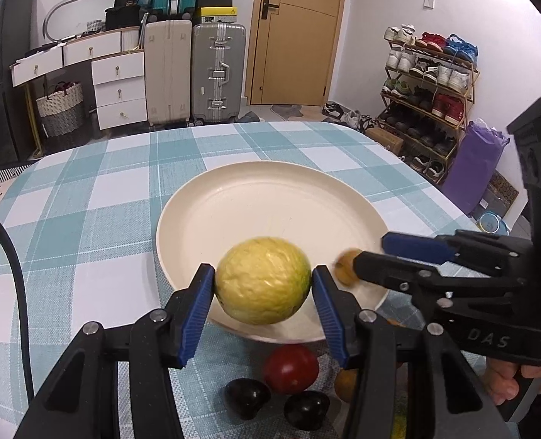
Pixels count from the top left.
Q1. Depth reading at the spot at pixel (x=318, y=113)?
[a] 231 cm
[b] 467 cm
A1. [a] 231 cm

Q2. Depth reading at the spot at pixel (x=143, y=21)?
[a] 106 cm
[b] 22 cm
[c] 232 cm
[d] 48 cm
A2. [a] 106 cm

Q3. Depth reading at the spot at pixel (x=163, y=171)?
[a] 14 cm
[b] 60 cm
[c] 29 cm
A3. [c] 29 cm

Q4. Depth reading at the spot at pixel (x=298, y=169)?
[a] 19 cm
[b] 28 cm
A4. [b] 28 cm

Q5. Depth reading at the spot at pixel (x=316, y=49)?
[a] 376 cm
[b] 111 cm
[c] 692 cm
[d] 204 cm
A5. [d] 204 cm

